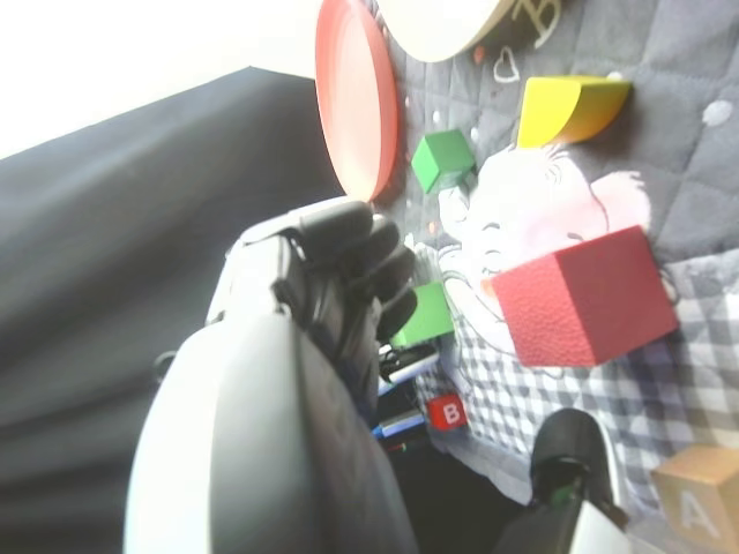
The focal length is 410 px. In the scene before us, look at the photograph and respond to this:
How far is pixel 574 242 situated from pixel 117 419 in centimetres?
35.8

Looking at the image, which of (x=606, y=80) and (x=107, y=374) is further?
(x=107, y=374)

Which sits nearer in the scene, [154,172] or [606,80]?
[606,80]

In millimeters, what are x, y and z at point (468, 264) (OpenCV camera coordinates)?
(49, -27, 223)

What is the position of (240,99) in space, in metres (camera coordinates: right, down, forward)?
(-0.124, -0.194, 0.353)

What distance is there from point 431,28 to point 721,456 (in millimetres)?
190

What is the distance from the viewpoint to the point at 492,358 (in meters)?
0.231

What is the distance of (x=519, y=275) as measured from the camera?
5.15 inches

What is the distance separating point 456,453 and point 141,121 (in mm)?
387

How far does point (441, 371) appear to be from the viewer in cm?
30.8

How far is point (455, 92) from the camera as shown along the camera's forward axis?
0.604 feet

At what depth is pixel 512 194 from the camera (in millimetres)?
170

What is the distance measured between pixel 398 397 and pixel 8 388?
32.9 centimetres

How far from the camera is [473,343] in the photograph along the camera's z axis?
0.247 metres

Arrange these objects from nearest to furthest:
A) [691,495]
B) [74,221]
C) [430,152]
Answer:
[691,495] → [430,152] → [74,221]

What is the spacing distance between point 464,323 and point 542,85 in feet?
0.503

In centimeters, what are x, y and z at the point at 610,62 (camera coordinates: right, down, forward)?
(6.9, -7.5, 11.5)

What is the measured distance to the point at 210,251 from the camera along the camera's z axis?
1.139 feet

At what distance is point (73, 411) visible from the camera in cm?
31.6

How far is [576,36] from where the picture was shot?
4.79 inches

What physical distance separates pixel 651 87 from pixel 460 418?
228 millimetres

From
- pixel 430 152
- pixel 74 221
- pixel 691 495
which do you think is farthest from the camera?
pixel 74 221

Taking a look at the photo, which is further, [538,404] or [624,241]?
[538,404]
